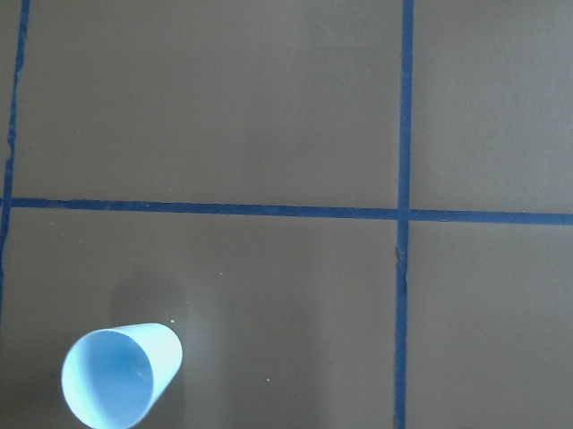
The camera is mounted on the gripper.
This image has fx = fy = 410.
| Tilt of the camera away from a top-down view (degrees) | 8 deg |
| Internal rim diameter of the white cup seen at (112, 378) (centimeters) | 7 cm |
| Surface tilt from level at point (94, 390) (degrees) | 85 deg |
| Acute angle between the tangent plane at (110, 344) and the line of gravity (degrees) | 4 deg |
